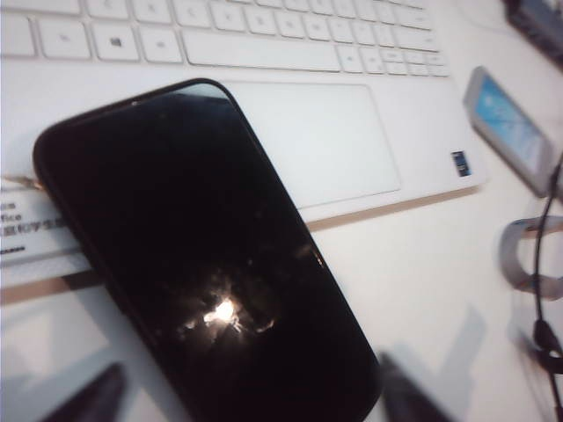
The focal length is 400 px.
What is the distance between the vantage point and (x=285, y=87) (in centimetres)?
20.9

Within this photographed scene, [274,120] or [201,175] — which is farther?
[274,120]

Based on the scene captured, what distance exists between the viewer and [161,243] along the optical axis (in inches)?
5.48

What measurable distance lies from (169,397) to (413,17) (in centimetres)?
28.8

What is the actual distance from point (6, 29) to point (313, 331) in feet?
0.538

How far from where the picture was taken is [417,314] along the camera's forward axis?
0.736 ft

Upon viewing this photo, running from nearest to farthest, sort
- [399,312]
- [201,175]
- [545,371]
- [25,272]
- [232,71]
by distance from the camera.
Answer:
[25,272] < [201,175] < [232,71] < [399,312] < [545,371]

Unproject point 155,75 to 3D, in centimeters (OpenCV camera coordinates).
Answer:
(-5.7, -5.9, 17.1)

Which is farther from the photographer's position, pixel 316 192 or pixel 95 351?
pixel 316 192

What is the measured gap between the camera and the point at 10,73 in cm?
14.2

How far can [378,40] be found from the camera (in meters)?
0.262

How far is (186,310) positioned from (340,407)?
3.05 inches

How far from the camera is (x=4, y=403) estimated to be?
12.0 cm

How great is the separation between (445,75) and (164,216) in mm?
243

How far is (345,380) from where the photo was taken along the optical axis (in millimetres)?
168

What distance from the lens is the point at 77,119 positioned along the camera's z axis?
0.442 feet

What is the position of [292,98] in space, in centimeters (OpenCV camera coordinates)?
(0.2, -5.9, 20.9)

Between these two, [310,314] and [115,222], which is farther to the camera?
[310,314]

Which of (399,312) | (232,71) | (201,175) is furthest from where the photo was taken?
(399,312)

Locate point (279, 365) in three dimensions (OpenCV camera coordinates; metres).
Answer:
(-0.004, 0.059, 0.153)

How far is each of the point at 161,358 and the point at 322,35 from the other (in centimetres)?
19.3

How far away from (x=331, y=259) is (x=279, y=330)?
0.185 ft

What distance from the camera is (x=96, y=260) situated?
5.01 inches
